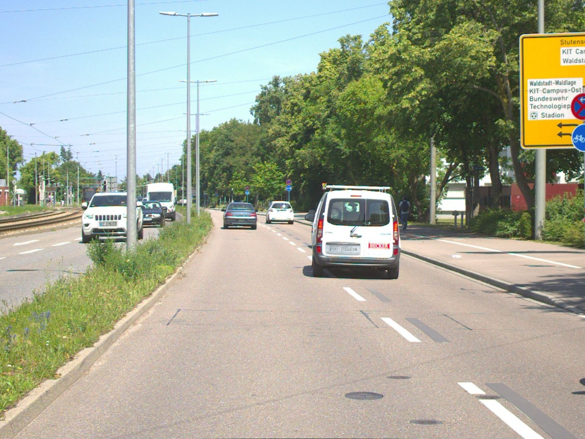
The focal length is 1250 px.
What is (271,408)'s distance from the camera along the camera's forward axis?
8.93 meters

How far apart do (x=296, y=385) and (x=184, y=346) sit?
271 cm

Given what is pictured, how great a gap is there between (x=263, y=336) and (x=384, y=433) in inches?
223

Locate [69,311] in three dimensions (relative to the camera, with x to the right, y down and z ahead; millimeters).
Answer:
(-2486, 1015, 13961)

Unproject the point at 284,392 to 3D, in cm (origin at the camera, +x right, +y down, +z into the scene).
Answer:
(-6, 132, 963)

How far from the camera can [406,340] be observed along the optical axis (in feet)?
43.8

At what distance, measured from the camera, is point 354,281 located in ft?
76.3

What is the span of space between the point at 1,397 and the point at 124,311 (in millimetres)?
6025

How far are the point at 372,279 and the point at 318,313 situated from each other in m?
7.75

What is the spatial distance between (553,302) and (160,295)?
646cm

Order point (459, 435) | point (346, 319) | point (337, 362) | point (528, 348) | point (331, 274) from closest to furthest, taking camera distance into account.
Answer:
point (459, 435) → point (337, 362) → point (528, 348) → point (346, 319) → point (331, 274)

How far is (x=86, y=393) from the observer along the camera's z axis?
31.4 ft

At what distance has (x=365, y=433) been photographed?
26.3ft

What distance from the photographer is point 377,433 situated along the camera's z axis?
8.08m

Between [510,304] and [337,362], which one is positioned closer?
[337,362]

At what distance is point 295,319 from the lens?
15.5m

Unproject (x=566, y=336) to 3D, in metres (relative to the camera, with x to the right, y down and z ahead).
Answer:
(3.13, 1.32, 14.29)

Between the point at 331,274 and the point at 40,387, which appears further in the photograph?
the point at 331,274

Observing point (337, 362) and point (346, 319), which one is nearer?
point (337, 362)

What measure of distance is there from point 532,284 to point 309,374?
12043mm

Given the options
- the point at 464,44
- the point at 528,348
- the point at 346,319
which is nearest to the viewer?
the point at 528,348

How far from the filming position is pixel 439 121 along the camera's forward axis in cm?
5065

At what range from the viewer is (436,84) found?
44.5m
